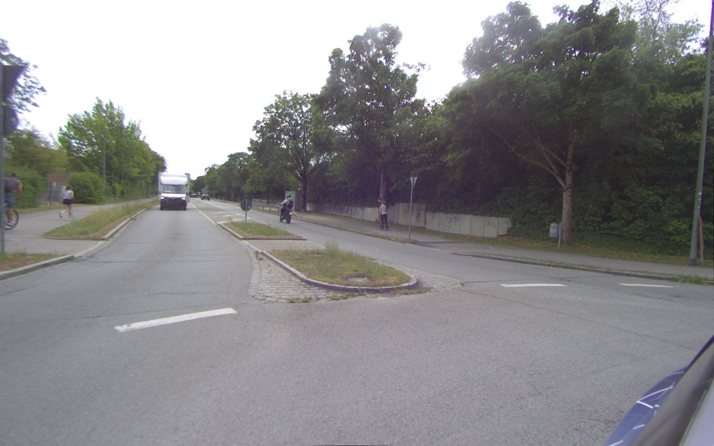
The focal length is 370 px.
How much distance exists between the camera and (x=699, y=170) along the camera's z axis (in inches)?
546

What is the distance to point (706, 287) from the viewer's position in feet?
27.0

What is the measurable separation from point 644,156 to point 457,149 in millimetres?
7959

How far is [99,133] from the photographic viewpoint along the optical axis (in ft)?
132

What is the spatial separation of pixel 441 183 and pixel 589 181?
7110 mm

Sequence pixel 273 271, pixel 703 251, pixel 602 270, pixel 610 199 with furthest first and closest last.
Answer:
pixel 610 199 → pixel 703 251 → pixel 602 270 → pixel 273 271

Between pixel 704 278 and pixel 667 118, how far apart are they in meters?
8.75

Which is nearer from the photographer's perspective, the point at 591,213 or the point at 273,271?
the point at 273,271

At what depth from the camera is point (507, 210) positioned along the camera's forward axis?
61.2ft

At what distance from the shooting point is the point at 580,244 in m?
14.4

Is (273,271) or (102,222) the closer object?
(273,271)

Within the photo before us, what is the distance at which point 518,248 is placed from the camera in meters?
14.0

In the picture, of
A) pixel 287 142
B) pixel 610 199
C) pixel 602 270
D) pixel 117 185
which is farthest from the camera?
pixel 117 185

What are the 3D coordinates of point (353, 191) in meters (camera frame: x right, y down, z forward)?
(0.14, -2.54, 35.93)

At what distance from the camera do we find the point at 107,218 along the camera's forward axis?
51.4ft

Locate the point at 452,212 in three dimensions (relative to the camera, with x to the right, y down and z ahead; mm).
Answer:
(6140, -399, 22676)

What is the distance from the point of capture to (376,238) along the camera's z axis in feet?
52.8

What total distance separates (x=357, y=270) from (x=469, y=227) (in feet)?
49.4

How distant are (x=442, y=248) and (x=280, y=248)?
6.38 m

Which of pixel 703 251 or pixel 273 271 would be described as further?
pixel 703 251

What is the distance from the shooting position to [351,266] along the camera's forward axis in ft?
26.8

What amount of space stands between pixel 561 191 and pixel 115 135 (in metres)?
48.0

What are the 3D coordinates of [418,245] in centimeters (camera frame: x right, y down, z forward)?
(258, 101, 1448)
